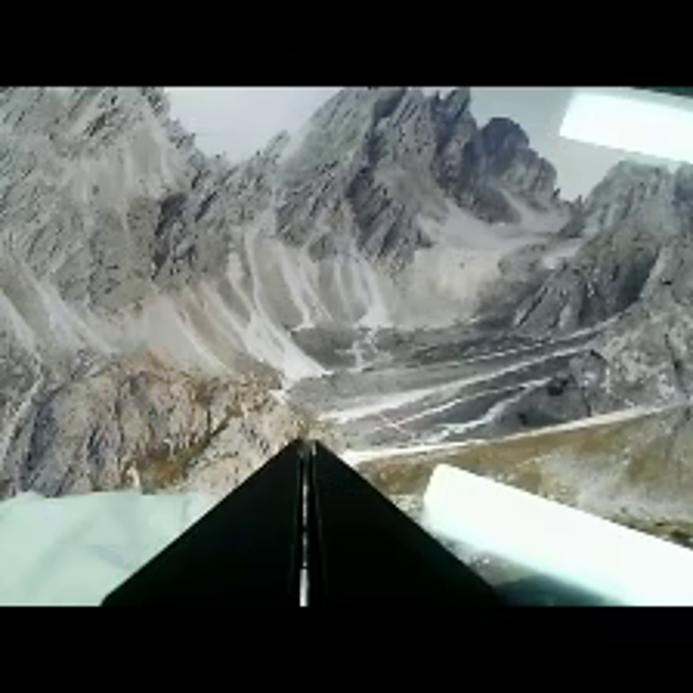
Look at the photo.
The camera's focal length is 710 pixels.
The camera is separated from point column 26, row 205 by 75.5 cm.
The actual distance between point column 26, row 205 and point column 78, row 425 is close to 27.8 cm.
Point column 496, row 119 has a depth from the camera of 64.0 cm.
In camera coordinates, point column 128, row 326 has a depth of 67.9 cm.
Comparing point column 119, row 521 and point column 69, row 224, the smaller distance from the camera belongs to point column 119, row 521.
The z-distance from the camera to point column 614, row 171 is 59.5 cm.
From the viewpoint of this photo, point column 78, row 425 is 62.6 cm away.
